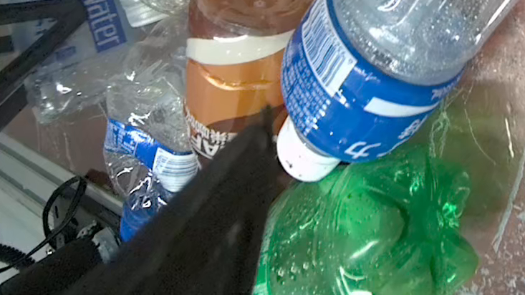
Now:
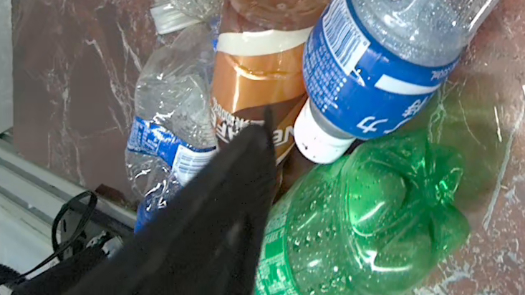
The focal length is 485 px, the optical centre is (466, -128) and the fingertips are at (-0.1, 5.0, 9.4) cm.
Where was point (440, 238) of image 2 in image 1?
[443, 271]
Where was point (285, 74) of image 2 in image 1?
[265, 83]
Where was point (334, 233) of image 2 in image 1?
[321, 269]
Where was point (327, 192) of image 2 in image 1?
[315, 215]
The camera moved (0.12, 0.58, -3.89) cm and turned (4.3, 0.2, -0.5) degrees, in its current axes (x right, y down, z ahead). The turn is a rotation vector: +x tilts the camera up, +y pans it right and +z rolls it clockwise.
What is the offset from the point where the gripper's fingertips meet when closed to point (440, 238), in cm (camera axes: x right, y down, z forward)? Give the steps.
Same point in image 1: (443, 271)
Lens distortion: small
With the camera's turn undone = (443, 271) rotated by (-4.3, -0.2, 0.5) degrees = (436, 336)
Disparity in y = 336 - 238 = 98 px
Pixels from centre = 336 - (-128) = 464 px
Depth = (focal length * move down - pixels from centre * move ahead) / disparity = (485 * 0.58 - 464 * (-3.89)) / 98 = (281.3 - (-1804.96)) / 98 = 2086.26 / 98 = 21.3 cm
Right of the camera: about -1.1 cm
Down from the camera: about 15.1 cm
Offset = (right, down, depth) - fingertips = (-1.1, 15.1, 21.3) - (-0.1, 5.0, 9.4) = (-1.0, 10.1, 11.9) cm
Between the fingers? no
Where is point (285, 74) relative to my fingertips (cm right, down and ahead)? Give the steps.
Same point in image 1: (265, 83)
Lens distortion: small
With the camera's turn undone = (265, 83) rotated by (-4.3, -0.2, 0.5) degrees = (254, 126)
Disparity in y = 126 - 74 = 52 px
Pixels from centre = 126 - (-128) = 254 px
Depth = (focal length * move down - pixels from centre * move ahead) / disparity = (485 * 0.58 - 254 * (-3.89)) / 52 = (281.3 - (-988.06)) / 52 = 1269.36 / 52 = 24.4 cm
Right of the camera: about -9.1 cm
Down from the camera: about 9.5 cm
Offset = (right, down, depth) - fingertips = (-9.1, 9.5, 24.4) - (-0.1, 5.0, 9.4) = (-9.0, 4.5, 15.0) cm
Between the fingers? no
